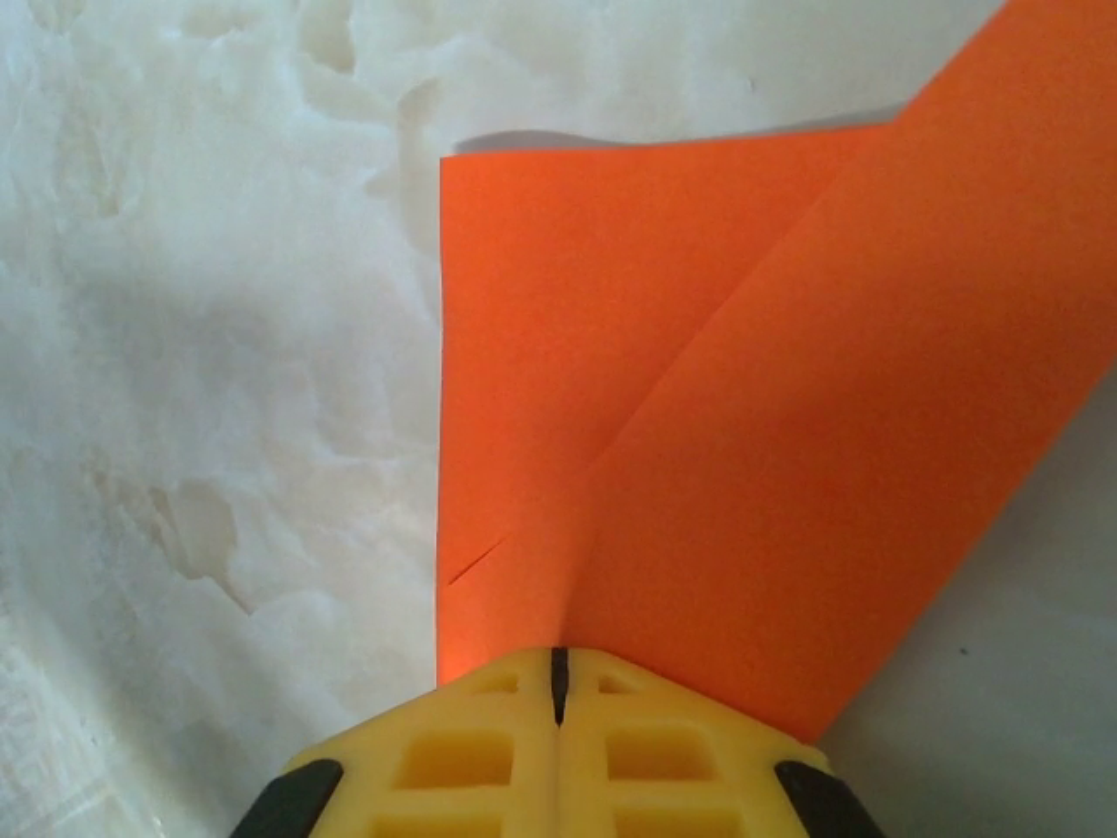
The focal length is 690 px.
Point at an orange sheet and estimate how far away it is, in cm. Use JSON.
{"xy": [758, 374], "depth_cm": 7.1}
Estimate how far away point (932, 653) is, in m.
0.067
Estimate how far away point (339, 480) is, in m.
0.120
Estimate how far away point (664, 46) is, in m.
0.073
